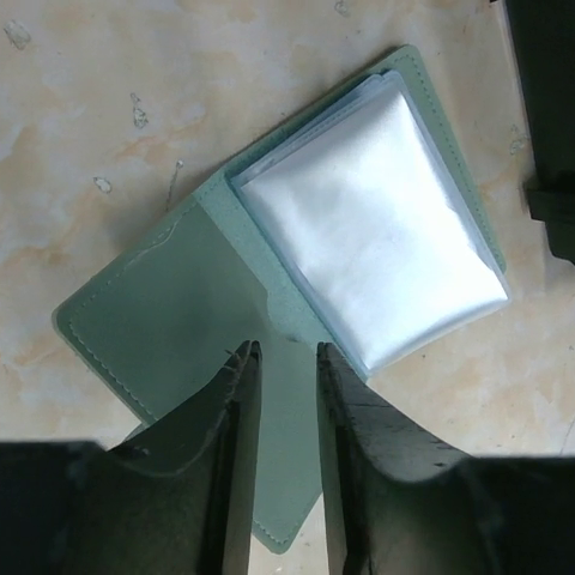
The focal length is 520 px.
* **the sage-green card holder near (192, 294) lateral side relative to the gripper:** left
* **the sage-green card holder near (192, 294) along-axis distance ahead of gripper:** 0.6 in
